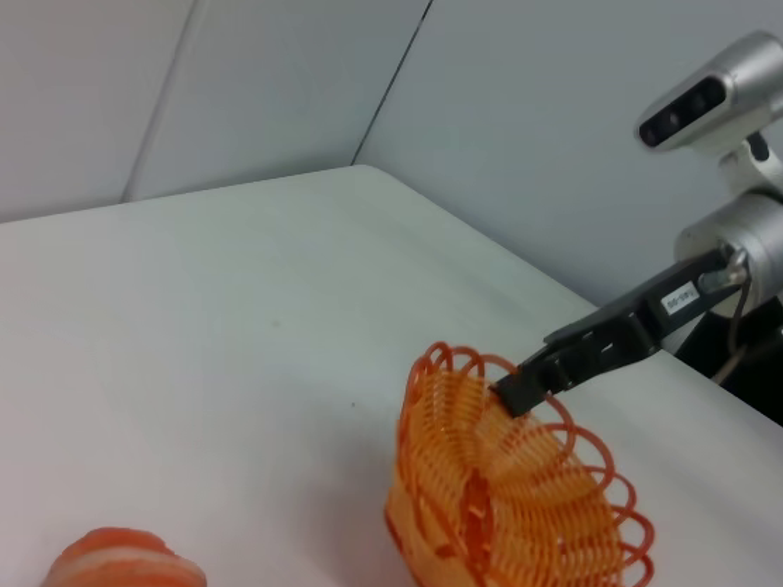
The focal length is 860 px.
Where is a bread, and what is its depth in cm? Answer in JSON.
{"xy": [123, 565], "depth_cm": 28.1}
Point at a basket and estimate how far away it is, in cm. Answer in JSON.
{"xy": [510, 494], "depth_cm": 43.3}
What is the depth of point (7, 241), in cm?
50.2
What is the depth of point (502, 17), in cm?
84.6
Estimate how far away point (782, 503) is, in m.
0.652
